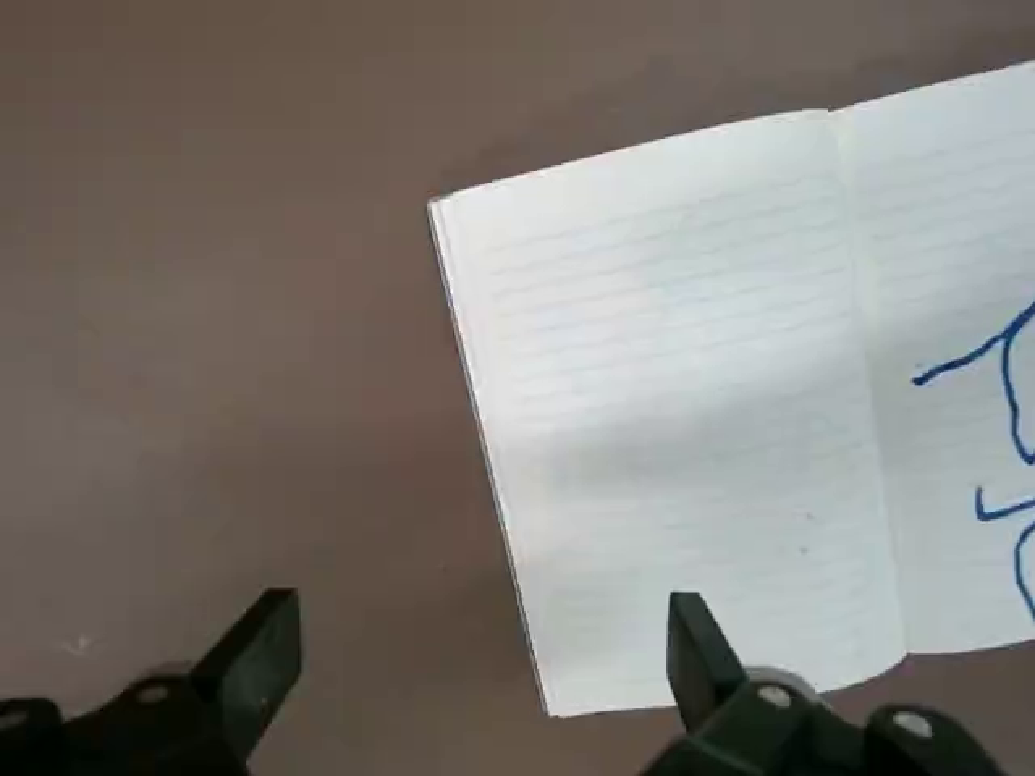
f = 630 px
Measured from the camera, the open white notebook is 22.8 cm away.
